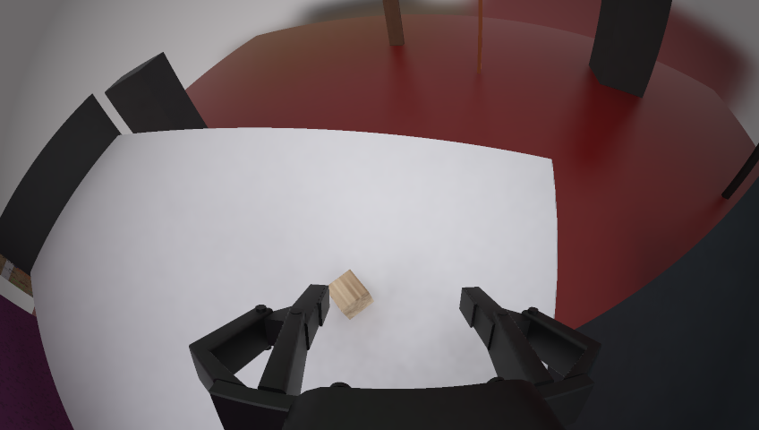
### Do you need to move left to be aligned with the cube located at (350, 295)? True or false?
true

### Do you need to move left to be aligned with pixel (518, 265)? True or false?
false

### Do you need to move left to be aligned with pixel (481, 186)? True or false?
false

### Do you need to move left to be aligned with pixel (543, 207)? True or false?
false

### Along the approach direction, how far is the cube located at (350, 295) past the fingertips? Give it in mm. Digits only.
55

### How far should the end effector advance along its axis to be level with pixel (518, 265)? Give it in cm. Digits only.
7.1

